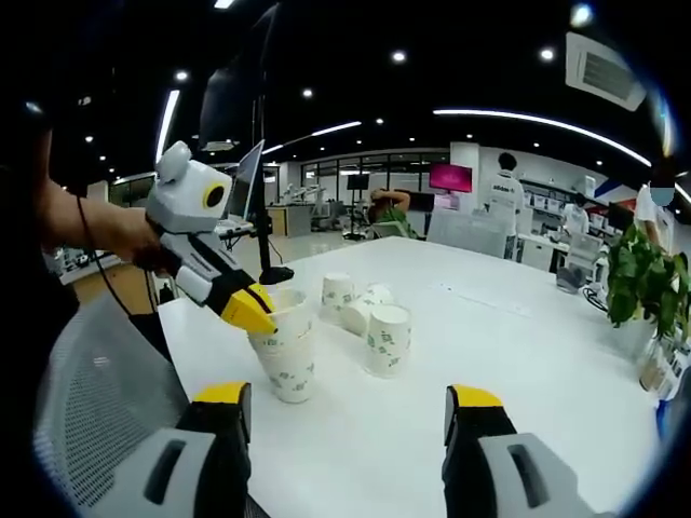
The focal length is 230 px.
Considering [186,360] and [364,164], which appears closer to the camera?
[186,360]

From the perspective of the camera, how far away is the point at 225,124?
337.6 cm

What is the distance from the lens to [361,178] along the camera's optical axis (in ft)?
14.25

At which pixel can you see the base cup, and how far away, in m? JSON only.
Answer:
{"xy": [287, 371], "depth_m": 0.212}

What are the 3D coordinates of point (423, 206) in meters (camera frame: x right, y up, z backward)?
(1.644, 1.495, -4.473)

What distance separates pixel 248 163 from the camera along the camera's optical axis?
601mm

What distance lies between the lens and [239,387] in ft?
0.30

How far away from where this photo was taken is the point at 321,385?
0.27 metres

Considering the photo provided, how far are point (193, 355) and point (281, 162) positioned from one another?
238.55 inches

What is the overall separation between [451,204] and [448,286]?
8.957 feet

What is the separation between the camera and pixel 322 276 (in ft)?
2.14

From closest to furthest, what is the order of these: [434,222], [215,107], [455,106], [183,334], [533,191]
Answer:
[183,334] → [215,107] → [434,222] → [455,106] → [533,191]

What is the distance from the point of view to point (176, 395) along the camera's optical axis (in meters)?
0.22

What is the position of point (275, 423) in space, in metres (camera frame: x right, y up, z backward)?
(-0.078, -0.163, -0.206)

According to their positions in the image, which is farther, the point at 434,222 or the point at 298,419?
the point at 434,222

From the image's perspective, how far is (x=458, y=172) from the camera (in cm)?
258.1

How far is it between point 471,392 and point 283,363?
0.566ft

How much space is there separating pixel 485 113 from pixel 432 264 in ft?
11.45
